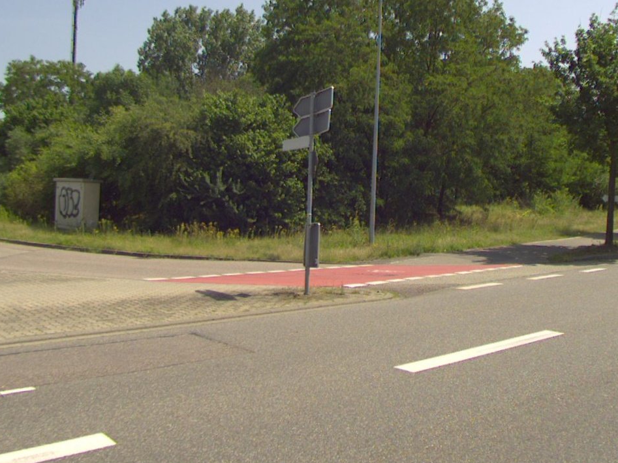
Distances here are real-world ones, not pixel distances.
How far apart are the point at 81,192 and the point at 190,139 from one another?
4.95 meters

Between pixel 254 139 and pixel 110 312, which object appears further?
pixel 254 139

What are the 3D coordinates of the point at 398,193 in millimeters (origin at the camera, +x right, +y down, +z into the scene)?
(3980, -1655, 28802)

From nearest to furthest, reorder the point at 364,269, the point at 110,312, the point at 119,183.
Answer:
the point at 110,312 → the point at 364,269 → the point at 119,183

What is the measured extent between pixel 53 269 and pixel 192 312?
6504mm

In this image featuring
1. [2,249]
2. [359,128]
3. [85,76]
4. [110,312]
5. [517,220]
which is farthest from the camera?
[85,76]

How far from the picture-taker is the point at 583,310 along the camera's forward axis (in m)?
9.91

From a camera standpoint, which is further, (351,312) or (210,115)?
(210,115)

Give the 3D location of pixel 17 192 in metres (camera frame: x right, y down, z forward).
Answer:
(-13.00, -1.70, 28.88)

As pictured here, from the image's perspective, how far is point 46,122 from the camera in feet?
116

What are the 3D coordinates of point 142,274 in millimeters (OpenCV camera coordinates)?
(-3637, 911, 14213)

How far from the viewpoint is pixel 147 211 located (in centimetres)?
2509

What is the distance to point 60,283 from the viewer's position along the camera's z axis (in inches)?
470

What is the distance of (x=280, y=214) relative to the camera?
2384 centimetres

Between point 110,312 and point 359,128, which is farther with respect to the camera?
point 359,128

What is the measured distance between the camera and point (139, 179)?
24.1 meters

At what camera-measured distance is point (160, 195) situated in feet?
81.8

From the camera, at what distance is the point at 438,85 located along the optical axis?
30.8m

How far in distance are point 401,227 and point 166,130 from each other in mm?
11322

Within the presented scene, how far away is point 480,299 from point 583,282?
4.06 metres

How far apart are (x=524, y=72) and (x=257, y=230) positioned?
1762 centimetres

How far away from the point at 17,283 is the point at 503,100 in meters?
25.8

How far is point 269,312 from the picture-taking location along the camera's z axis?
371 inches
